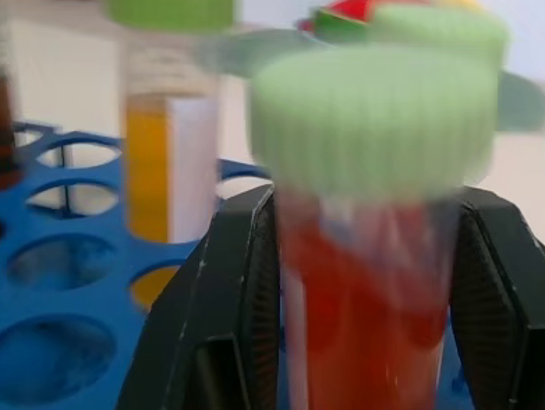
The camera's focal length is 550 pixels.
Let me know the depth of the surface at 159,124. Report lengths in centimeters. 15.8 cm.
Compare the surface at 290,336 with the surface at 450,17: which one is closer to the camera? The surface at 290,336.
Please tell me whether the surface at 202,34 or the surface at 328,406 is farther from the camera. The surface at 202,34.
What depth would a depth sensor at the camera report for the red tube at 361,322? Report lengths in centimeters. 8.2 cm.
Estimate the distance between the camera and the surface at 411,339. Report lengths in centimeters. 8.4 cm.
